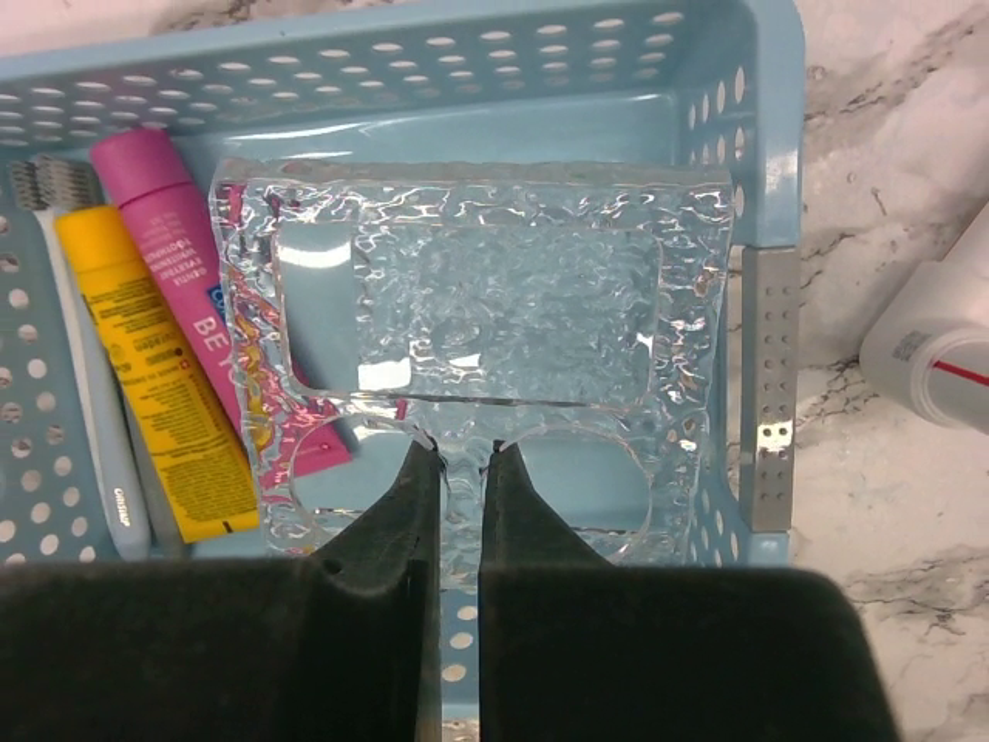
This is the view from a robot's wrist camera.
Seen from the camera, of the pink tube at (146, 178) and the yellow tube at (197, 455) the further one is the yellow tube.
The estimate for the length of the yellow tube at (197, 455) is 15 cm.
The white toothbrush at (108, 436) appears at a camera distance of 27 cm.
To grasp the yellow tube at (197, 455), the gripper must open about 3 cm.
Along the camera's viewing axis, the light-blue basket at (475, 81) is 20 cm out.
